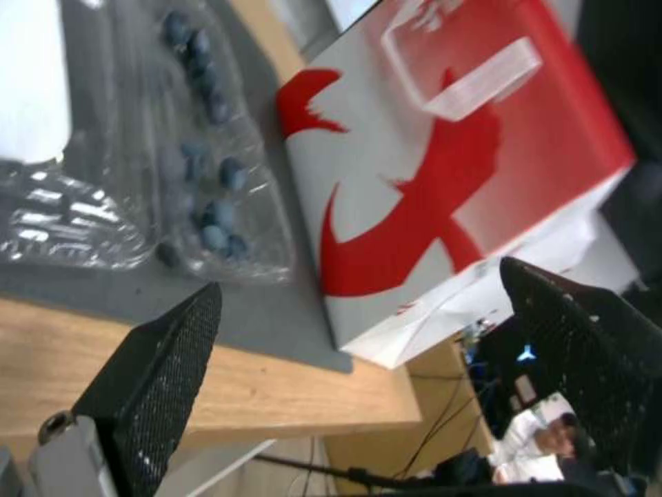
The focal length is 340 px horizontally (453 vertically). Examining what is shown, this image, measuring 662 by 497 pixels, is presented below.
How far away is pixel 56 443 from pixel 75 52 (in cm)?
17.4

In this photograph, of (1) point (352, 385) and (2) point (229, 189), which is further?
(1) point (352, 385)

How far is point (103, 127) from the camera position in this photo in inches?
6.69

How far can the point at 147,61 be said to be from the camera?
0.23 metres

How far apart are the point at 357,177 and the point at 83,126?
0.823ft

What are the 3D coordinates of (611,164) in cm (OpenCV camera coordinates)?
(22.7, -5.4, 26.9)

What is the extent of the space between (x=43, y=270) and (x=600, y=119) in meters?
0.37

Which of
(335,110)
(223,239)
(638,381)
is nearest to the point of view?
(638,381)

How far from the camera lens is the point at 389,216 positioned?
1.106 feet

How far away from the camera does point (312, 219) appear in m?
0.39

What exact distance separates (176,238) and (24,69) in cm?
8.2

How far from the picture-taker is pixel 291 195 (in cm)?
38.2

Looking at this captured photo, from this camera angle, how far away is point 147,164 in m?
0.19

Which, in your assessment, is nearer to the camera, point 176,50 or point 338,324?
point 176,50

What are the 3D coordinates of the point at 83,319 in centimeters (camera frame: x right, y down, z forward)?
(-9.3, 1.8, 12.6)

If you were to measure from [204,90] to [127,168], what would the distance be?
4.71 inches

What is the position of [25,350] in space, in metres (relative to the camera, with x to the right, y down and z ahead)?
(-0.097, 0.023, 0.106)

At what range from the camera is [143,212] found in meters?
0.17

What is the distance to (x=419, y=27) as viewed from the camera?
0.36m

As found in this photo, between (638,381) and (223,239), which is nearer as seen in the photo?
(638,381)

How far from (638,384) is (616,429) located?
11 mm

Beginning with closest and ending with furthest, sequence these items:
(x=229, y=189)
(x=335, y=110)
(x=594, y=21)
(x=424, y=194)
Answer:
(x=229, y=189) < (x=424, y=194) < (x=335, y=110) < (x=594, y=21)

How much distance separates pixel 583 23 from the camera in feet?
12.08
